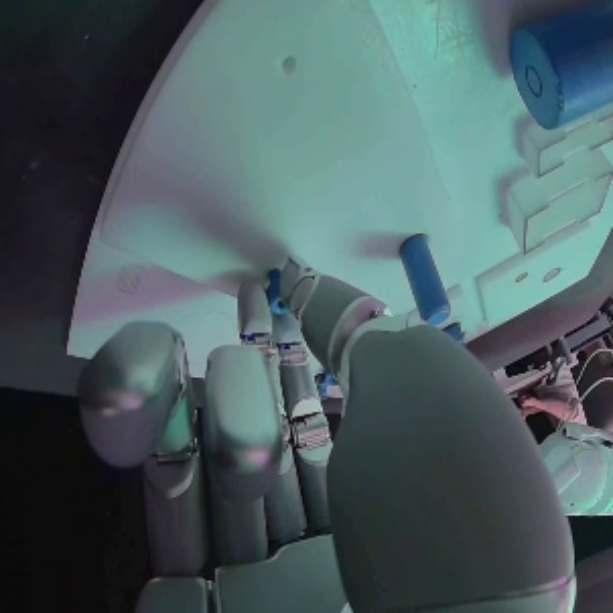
> Tell me the distance from the viewpoint to the surface at <206, 189>. Tell me briefly.
In camera coordinates, the surface at <206, 189> has a depth of 9.9 centimeters.
> Please estimate how far the surface at <297, 208> lies from the surface at <325, 222>. Tell me briefly.
Measured point to point, the surface at <297, 208> and the surface at <325, 222> are 1.6 centimeters apart.
> Depth reading at the surface at <325, 222>? Tell me briefly.
The z-distance from the camera to the surface at <325, 222> is 12.4 centimeters.
> Depth order question: does the surface at <208, 199> come after the surface at <467, 206> going away from the camera?
No
> Depth to the surface at <203, 260>, please. Tell me briefly.
Looking through the camera, the surface at <203, 260> is about 12.4 centimeters away.
> Taking 4 centimeters as the threshold, is the surface at <429, 76> beyond it from the camera?
Yes
